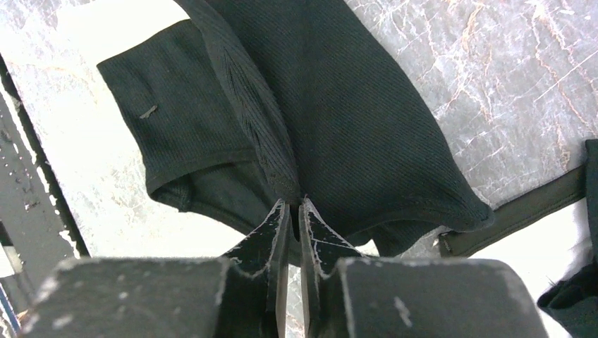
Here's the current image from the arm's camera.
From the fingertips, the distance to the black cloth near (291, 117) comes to 4.9 cm.
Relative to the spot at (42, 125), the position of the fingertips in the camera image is lower.
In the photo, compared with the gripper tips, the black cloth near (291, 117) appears higher.
